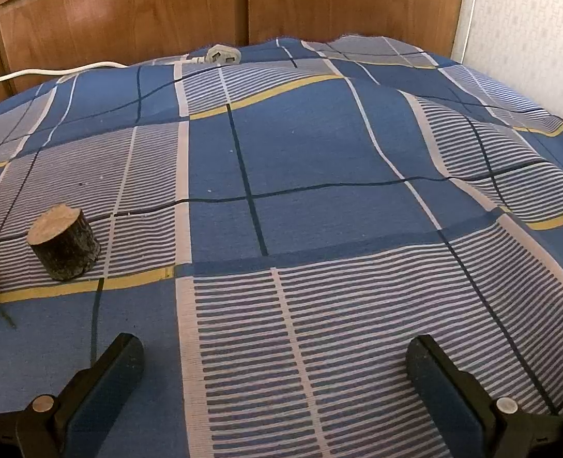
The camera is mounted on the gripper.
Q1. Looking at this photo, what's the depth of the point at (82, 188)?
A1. about 7.1 inches

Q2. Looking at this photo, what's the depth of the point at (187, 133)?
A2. about 8.8 inches

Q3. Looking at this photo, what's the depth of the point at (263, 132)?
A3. about 8.8 inches

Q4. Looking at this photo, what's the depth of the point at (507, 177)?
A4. about 7.4 inches

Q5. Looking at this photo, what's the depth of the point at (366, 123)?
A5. about 8.7 inches

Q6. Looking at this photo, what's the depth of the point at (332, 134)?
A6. about 8.7 inches

